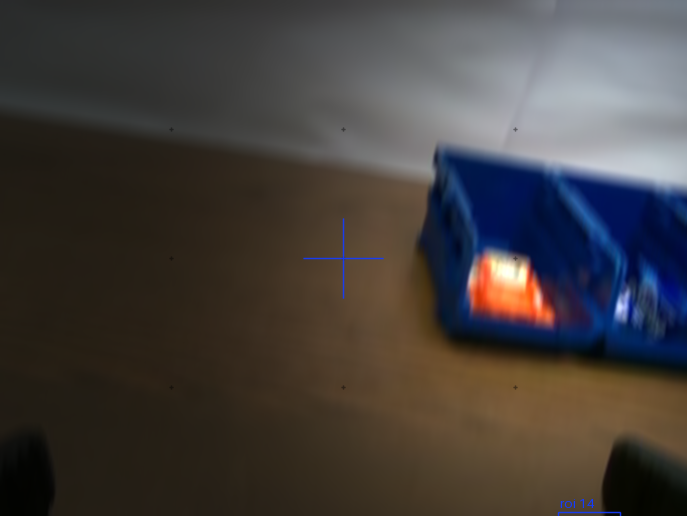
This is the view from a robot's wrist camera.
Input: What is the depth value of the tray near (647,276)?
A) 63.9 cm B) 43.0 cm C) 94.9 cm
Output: B) 43.0 cm
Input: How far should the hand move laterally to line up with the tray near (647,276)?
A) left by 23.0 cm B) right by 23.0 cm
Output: B) right by 23.0 cm
